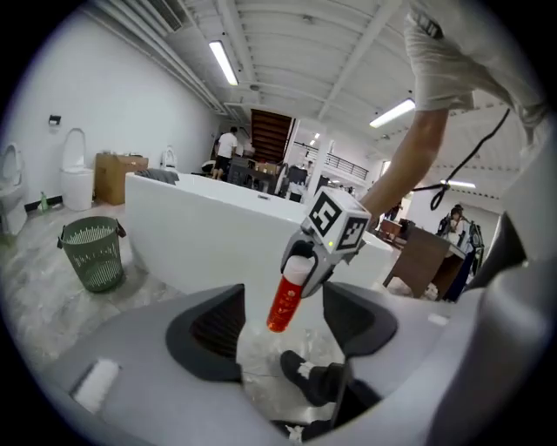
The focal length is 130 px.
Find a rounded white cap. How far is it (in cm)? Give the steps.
Location: (298, 266)
Edges: (290, 282), (303, 257)
Span in pixels = √((303 - 290)² + (282 - 257)²) = 28 px
Actual span ≈ 5.7 cm
Distance = focal length × actual span / span in pixels = 130 × 5.7 / 28 = 26.5 cm
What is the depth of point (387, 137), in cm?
258.6
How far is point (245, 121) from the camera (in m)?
3.950
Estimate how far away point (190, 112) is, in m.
2.345
